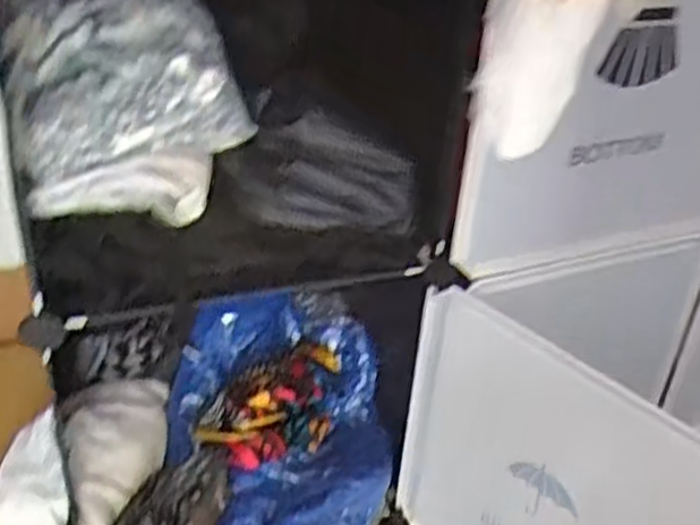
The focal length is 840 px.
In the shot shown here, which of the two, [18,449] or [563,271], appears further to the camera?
[18,449]

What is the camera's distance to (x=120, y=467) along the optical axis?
0.933 m

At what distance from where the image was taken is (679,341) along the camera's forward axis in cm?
106.2

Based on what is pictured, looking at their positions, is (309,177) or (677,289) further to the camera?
(677,289)

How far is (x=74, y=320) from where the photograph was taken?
727 mm

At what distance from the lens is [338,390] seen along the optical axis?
1.058 metres

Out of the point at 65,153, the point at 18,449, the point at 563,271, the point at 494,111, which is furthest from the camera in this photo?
the point at 18,449

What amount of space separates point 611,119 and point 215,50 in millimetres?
364

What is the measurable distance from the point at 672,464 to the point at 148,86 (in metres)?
0.531

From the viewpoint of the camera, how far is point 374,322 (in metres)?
1.125

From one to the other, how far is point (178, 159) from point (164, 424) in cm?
41.0

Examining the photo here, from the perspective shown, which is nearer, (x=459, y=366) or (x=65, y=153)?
(x=65, y=153)

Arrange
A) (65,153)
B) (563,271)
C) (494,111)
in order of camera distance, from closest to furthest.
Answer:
(494,111)
(65,153)
(563,271)

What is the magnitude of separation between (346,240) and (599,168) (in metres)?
0.265

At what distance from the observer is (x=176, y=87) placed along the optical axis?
2.261 feet

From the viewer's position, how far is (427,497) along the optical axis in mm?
941

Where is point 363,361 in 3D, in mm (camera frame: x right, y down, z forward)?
(17, 123, 1054)

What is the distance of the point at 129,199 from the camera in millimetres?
711

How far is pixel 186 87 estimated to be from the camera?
68.2 cm

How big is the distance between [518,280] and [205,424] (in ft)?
1.304

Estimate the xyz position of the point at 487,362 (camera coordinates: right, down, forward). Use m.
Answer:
(0.133, 0.096, 0.806)

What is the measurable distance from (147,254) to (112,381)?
0.374 metres

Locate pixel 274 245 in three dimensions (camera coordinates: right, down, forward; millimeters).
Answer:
(-71, -16, 809)
